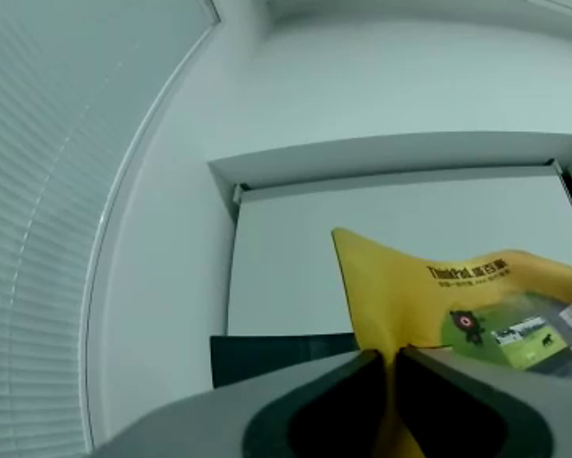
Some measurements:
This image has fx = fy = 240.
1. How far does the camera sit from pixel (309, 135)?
71.6 cm
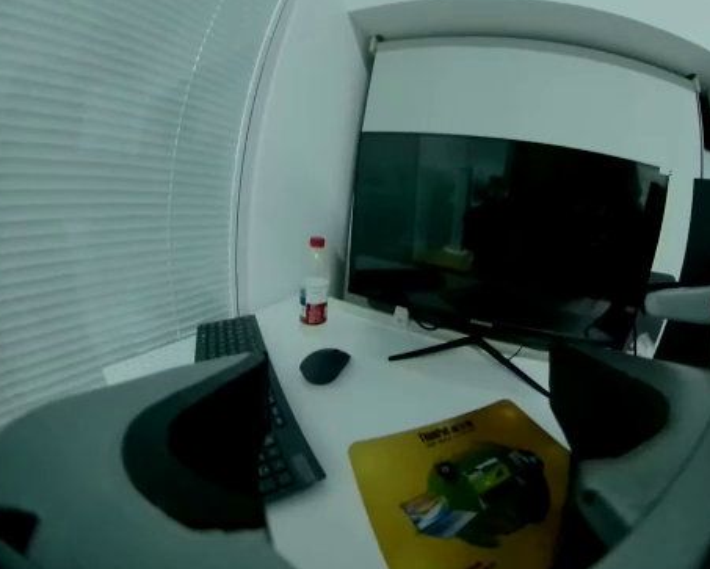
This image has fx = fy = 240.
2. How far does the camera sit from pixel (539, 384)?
37.8 cm
